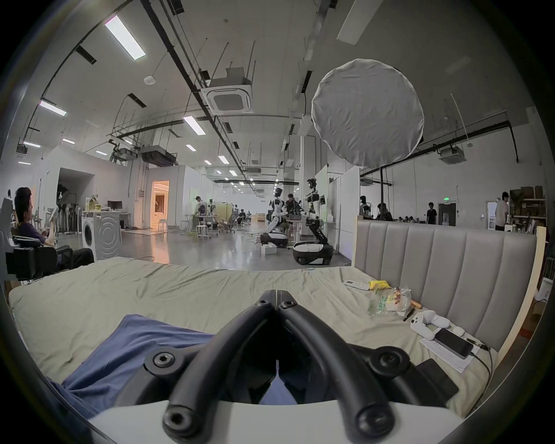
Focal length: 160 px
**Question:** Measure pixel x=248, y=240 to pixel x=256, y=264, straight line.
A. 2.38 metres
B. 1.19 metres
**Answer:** A

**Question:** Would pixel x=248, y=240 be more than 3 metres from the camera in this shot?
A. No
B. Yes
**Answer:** B

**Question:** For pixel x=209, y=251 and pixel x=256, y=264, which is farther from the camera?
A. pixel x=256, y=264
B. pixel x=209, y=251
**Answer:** B

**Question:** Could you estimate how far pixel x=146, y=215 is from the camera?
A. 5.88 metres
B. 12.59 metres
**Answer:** A

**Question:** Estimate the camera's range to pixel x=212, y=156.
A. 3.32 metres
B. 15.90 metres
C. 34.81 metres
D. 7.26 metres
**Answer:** D

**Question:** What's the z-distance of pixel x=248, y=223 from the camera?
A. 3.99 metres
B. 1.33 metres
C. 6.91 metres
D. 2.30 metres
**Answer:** C

